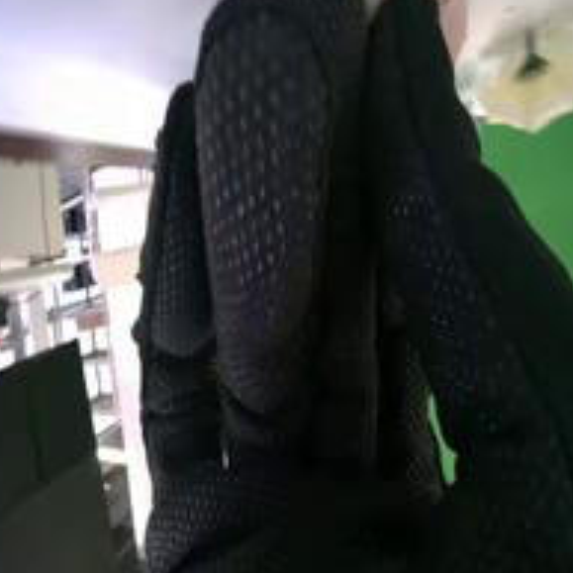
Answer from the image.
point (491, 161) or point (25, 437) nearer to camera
Pretty sure it's point (25, 437).
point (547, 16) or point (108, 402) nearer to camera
Pretty sure it's point (547, 16).
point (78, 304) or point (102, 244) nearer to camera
Pretty sure it's point (102, 244).
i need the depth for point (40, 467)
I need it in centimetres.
That's 68.7 cm.
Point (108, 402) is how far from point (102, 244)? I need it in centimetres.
Around 170.9 cm.
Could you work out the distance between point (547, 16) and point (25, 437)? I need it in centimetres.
It comes to 86.2 cm.
